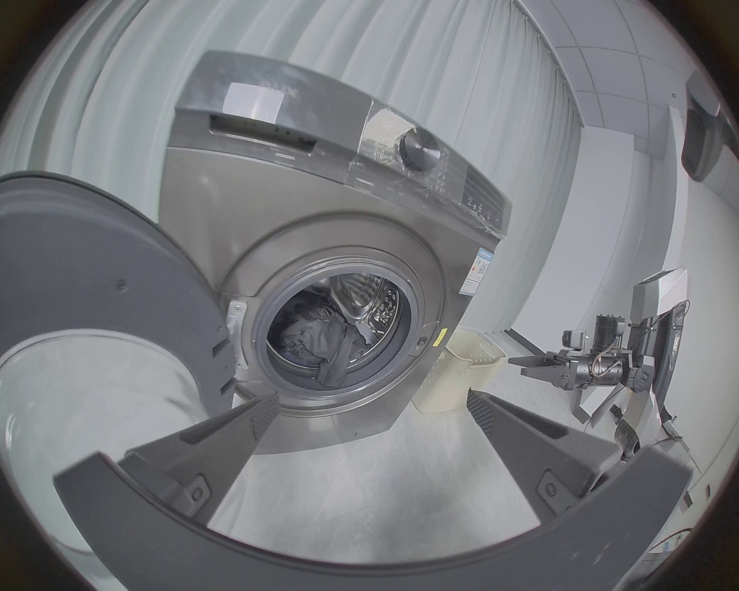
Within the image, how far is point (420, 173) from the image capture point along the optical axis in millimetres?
243

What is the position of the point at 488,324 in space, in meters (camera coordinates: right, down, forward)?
(1.172, 0.290, 1.755)

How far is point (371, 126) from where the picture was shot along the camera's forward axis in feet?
0.64

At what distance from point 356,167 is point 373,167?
0.02 meters

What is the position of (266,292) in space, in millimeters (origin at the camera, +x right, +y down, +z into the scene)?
(-141, -4, 258)

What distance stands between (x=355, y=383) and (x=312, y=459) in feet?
1.12

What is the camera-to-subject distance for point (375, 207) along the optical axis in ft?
0.82

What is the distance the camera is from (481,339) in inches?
37.17

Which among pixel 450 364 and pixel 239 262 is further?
pixel 450 364

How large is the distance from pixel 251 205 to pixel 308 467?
0.68m

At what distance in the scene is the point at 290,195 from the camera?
0.20 m

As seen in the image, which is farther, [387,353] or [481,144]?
[481,144]

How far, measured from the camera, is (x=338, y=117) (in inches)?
6.90

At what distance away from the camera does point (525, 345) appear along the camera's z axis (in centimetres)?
192.5

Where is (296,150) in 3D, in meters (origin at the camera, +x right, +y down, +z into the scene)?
(-0.078, -0.157, 0.182)

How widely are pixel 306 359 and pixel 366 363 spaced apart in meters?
0.15

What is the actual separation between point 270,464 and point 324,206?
2.232ft

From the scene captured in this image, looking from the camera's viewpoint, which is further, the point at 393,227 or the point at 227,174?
the point at 393,227

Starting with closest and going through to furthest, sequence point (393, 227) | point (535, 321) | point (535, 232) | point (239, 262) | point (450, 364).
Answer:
point (239, 262) → point (393, 227) → point (450, 364) → point (535, 232) → point (535, 321)

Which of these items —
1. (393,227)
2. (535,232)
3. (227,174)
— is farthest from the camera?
(535,232)

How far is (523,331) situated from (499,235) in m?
2.30

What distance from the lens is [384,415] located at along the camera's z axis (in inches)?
22.32

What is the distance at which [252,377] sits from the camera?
317 millimetres
